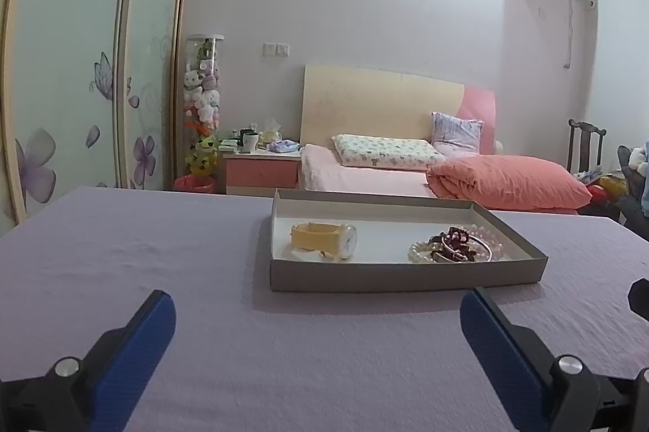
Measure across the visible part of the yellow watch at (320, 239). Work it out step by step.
Actual size ≈ 7.3 cm
Endpoints: (291, 239), (356, 241)
Size in the image = √((356 − 291)² + (241 − 239)²) = 65 px
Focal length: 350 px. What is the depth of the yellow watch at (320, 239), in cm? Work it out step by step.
Distance from the camera = focal length × actual size ÷ size in the image = 350 × 7.3 ÷ 65 = 39.3 cm
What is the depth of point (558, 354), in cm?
23.9
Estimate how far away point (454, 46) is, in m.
2.28
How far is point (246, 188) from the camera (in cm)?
208.1
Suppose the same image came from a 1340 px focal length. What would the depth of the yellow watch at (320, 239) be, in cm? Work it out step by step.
Distance from the camera = focal length × actual size ÷ size in the image = 1340 × 7.3 ÷ 65 = 150.5 cm
